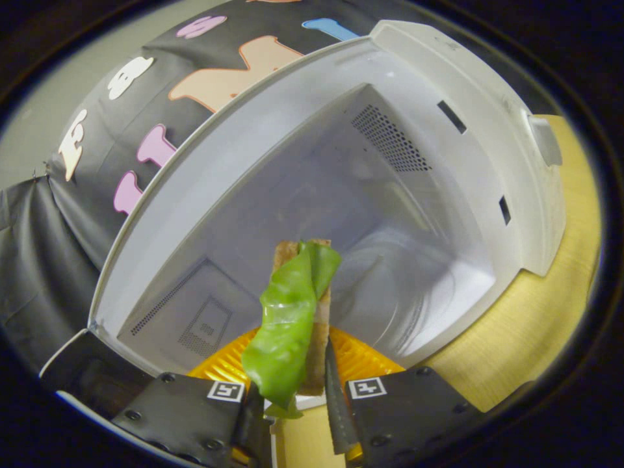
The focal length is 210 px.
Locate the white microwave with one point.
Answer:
(459, 110)

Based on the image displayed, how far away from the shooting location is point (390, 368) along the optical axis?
0.08m

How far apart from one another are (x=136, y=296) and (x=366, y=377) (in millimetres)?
143

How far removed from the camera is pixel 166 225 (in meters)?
0.08

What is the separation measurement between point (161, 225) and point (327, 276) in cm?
9.7

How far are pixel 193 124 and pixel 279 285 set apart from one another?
19.48 inches

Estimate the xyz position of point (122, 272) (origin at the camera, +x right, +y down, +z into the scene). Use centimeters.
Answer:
(-11.4, 2.6, 8.5)

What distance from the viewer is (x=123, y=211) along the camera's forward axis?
1.363 feet

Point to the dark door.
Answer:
(88,370)

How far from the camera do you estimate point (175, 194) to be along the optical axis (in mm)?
79

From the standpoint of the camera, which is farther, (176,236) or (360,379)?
(176,236)

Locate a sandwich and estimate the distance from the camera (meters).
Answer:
(293, 318), 0.096 meters

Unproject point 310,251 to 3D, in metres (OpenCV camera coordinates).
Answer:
(-0.001, 0.012, 0.122)

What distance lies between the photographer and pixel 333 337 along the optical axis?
0.11 metres

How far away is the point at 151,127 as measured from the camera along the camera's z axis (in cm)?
35.1

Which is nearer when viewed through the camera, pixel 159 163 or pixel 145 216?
pixel 145 216

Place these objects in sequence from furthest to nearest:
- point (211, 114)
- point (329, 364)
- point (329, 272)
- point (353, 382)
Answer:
point (211, 114)
point (329, 272)
point (329, 364)
point (353, 382)

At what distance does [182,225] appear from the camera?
0.08 meters

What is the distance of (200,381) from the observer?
54 millimetres

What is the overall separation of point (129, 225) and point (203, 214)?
1.85 inches
